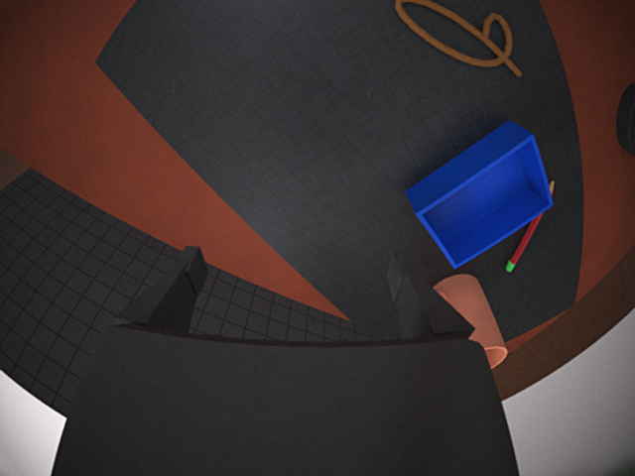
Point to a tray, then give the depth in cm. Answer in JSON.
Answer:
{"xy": [485, 196], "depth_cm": 23.4}

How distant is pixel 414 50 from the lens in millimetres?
165

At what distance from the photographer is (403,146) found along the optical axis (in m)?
0.215

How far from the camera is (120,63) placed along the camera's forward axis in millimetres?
168

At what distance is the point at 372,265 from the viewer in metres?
0.298

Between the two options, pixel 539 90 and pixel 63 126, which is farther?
pixel 63 126

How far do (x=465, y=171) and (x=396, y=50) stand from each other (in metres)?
0.109

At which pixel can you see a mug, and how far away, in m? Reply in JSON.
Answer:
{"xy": [475, 312], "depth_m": 0.256}

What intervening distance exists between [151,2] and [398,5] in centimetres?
19.5

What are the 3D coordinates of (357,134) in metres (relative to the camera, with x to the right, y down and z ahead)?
(0.033, -0.084, 0.211)

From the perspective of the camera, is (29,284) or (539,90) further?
(29,284)

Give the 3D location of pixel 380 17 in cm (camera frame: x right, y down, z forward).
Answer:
(4.6, -16.0, 15.2)

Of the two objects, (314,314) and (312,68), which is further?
(314,314)

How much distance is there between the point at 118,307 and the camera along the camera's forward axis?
43.8 centimetres

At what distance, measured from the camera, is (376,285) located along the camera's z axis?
1.042 feet

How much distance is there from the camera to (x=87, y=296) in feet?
1.344

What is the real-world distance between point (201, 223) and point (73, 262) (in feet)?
1.422

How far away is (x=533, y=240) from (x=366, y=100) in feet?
0.854

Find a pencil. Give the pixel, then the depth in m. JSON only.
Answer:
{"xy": [526, 237], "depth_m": 0.254}

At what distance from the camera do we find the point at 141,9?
139 millimetres
